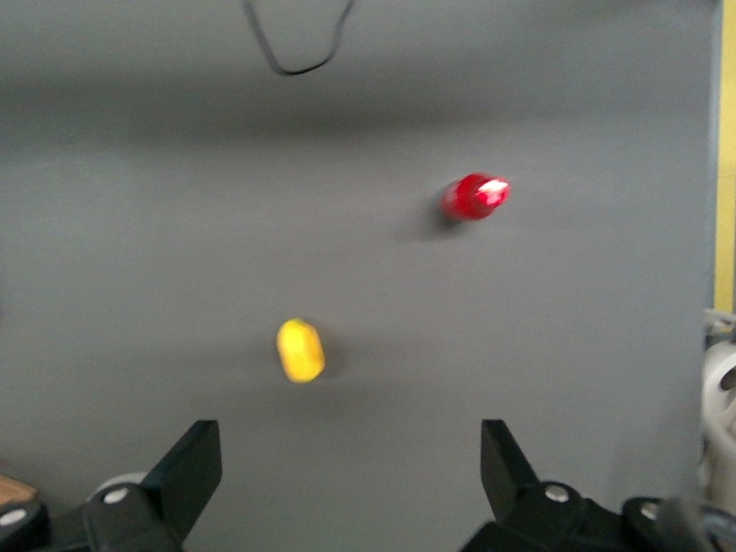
Query: Is the lemon wider than what fits between fingers that open to 2.4 centimetres? Format: JSON
Result: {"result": true}
Query: Taking the lemon as the reference point, is the coke bottle to the right or to the left in the picture? Format: JSON
Result: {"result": "right"}
Query: In the picture, does the path from the lemon to the coke bottle go down or up? Format: JSON
Result: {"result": "up"}
